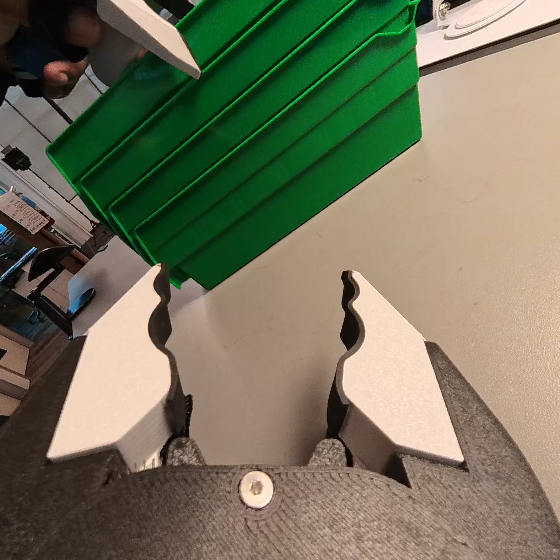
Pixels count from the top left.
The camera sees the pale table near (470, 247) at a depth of 0.189 meters.
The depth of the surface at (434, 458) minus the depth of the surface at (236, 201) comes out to -0.191 meters.
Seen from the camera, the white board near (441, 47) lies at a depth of 0.404 meters.
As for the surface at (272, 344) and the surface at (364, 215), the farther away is the surface at (364, 215).
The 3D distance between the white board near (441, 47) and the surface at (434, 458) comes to 0.511 meters.
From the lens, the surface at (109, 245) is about 0.729 meters away.
